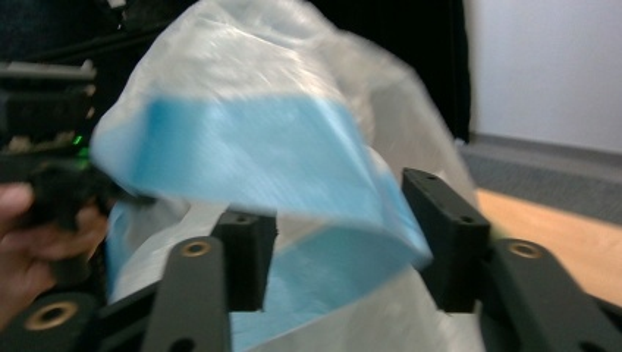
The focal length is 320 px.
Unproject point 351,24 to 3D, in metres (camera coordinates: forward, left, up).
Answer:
(1.389, -0.180, 0.661)

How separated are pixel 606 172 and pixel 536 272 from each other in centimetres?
189.4

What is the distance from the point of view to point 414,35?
1.407 m

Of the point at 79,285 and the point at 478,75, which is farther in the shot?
the point at 478,75

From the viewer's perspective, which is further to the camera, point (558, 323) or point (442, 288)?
point (442, 288)

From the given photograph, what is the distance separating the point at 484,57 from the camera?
1.662 meters

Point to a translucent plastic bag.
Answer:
(279, 147)

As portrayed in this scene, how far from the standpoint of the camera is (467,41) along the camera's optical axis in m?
1.673

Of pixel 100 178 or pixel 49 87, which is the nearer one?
pixel 100 178

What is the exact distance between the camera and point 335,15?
4.416ft

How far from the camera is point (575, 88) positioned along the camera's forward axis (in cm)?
143.5

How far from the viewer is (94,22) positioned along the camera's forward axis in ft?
3.077

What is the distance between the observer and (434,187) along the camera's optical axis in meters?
0.088

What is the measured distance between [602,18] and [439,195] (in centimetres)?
174.2

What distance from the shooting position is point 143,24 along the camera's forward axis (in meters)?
0.971

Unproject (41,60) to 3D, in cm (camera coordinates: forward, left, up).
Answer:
(87.8, 74.4, 31.8)

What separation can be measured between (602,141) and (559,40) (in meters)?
0.509

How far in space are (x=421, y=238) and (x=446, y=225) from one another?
0.012m
